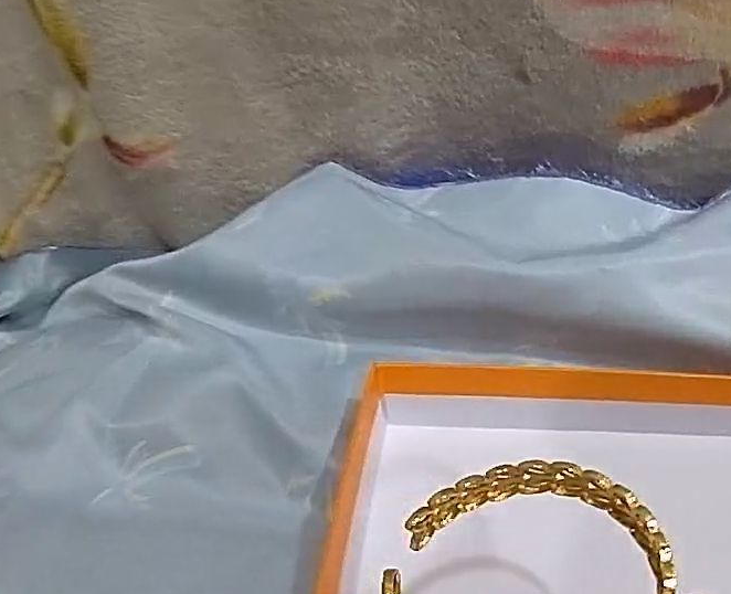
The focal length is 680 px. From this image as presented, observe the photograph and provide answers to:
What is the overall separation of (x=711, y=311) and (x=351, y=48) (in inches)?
7.47

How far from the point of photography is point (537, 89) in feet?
0.961

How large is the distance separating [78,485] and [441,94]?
228mm

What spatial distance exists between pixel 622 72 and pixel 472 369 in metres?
0.152

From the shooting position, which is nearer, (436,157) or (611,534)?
(611,534)

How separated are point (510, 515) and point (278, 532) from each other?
0.269 feet

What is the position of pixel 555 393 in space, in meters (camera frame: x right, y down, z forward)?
(0.068, 0.034, 0.233)

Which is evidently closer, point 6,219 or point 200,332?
point 200,332

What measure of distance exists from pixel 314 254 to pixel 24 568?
0.172m

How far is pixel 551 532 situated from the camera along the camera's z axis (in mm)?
210

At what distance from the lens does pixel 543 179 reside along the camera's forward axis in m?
0.297

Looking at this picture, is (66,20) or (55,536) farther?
(66,20)

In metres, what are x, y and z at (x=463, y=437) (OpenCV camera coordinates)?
(0.036, 0.052, 0.246)

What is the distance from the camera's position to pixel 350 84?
0.998 ft

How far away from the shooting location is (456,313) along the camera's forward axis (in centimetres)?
26.5

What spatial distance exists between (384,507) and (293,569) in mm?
39

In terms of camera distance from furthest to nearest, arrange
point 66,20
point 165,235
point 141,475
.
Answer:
1. point 165,235
2. point 66,20
3. point 141,475

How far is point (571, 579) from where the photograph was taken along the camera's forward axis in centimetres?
19.4

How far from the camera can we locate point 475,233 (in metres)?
0.282

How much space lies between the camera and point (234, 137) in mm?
324

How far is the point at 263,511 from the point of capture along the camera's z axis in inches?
9.28

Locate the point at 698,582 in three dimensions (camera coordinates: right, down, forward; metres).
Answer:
(0.106, 0.091, 0.185)

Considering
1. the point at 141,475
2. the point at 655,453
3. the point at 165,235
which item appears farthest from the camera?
the point at 165,235
